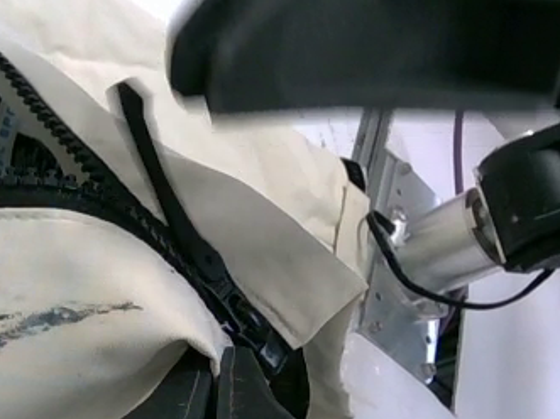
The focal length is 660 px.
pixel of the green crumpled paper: not visible
